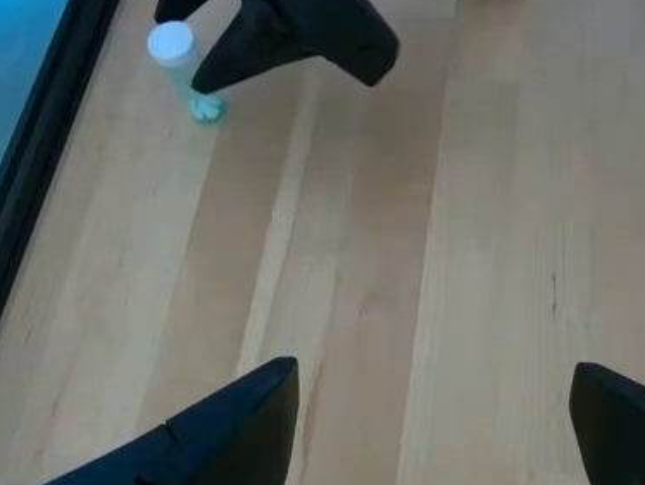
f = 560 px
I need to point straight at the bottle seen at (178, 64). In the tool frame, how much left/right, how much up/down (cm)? left by 12.7 centimetres, up by 6.8 centimetres
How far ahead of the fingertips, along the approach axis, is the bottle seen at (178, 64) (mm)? 238 millimetres
